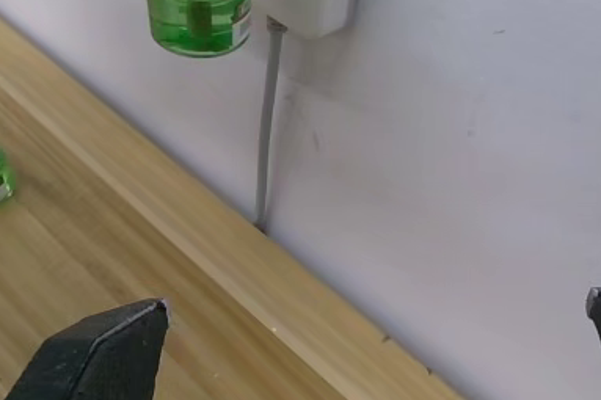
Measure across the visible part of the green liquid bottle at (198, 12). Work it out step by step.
Physical size ≈ 4.0 cm
Edges: (149, 12), (250, 12)
Size in the image = 250 − 149 = 101 px
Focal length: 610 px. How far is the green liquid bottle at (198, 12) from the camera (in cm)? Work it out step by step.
Depth = focal length × physical size / size in the image = 610 × 4.0 / 101 = 24.2 cm
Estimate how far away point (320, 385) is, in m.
0.347
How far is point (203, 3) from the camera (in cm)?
23.7
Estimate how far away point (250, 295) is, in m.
0.382
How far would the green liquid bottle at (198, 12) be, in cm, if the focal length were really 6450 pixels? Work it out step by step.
Depth = focal length × physical size / size in the image = 6450 × 4.0 / 101 = 255.4 cm
